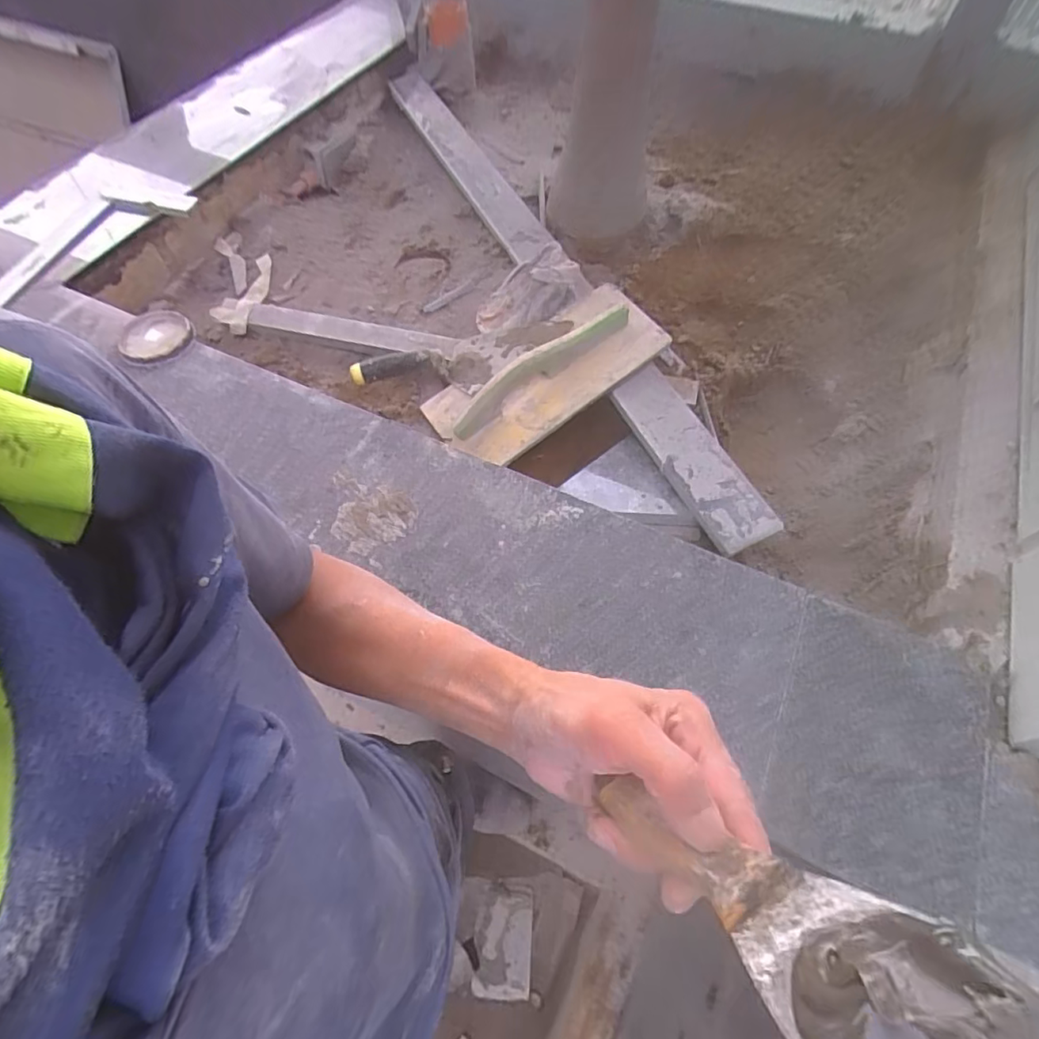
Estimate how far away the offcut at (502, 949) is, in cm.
132.5
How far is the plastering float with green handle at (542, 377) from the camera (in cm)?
73.9
